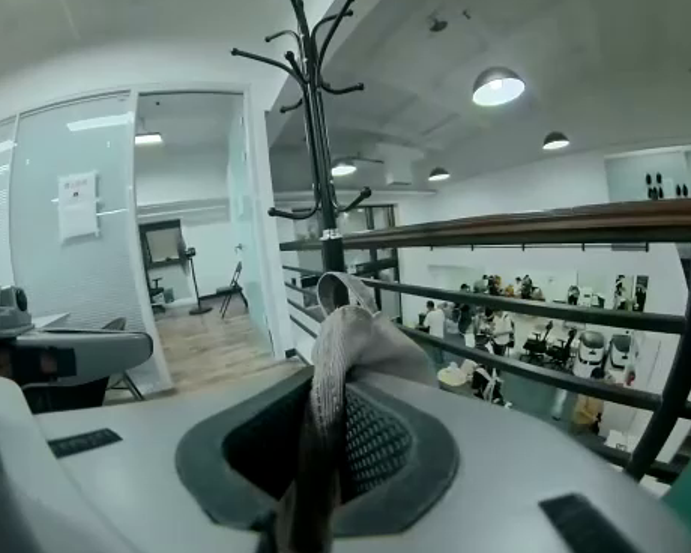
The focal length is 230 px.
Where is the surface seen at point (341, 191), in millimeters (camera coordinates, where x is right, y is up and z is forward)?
(-68, 1948, 4988)

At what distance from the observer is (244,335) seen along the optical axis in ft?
7.785

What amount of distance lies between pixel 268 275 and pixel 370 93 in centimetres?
317.3

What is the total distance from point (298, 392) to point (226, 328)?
9.937ft

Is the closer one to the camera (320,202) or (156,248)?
(320,202)

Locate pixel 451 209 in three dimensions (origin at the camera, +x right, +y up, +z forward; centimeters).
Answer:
(286.7, 174.3, 569.7)

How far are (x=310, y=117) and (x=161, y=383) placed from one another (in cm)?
198.5

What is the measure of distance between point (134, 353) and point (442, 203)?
21.961ft

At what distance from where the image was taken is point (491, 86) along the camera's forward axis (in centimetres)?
143.0

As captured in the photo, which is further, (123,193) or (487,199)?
(487,199)

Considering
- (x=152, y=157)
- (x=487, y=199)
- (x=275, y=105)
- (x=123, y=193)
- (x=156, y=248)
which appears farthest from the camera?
(x=487, y=199)

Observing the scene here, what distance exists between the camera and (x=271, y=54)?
1.335m

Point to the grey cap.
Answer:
(346,352)

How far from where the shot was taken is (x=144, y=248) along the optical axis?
3.333 m

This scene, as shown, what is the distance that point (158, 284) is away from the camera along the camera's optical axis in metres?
3.513

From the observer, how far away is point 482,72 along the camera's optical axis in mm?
1411

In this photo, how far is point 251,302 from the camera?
2340 millimetres

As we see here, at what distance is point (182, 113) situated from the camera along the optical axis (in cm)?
226.9
